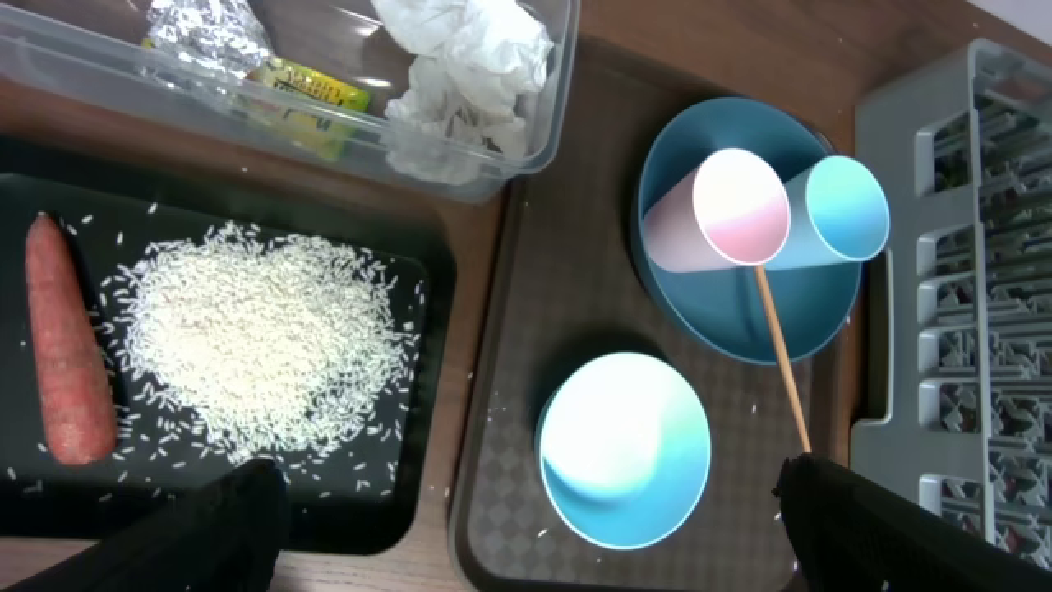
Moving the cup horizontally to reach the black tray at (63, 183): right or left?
left
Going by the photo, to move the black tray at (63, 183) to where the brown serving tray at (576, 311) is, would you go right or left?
right
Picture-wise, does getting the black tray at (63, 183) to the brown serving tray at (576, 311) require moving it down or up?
down
